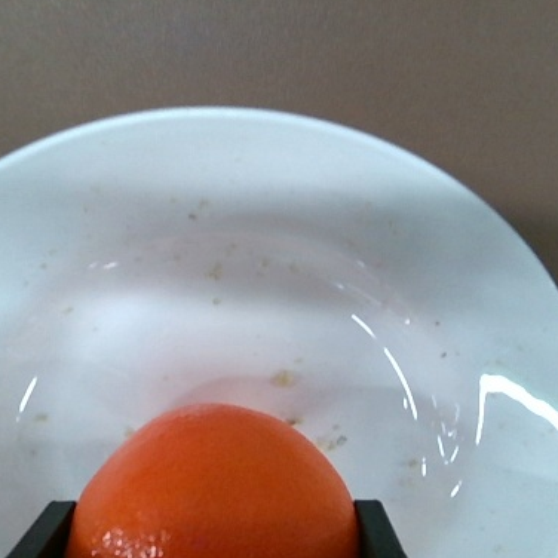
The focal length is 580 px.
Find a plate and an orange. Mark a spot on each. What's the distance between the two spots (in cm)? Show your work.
Plate: pixel (143, 264), depth ≈ 17.5 cm
Orange: pixel (214, 536), depth ≈ 11.6 cm
Difference across the image ≈ 6.4 cm
Depth difference = 17.5 - 11.6 = 5.9 cm
Distance = √(difference across the image² + depth difference²) = √(6.4² + 5.9²) = 8.7 cm
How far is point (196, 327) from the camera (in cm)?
18.2
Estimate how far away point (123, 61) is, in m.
0.16
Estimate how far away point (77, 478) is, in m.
0.20
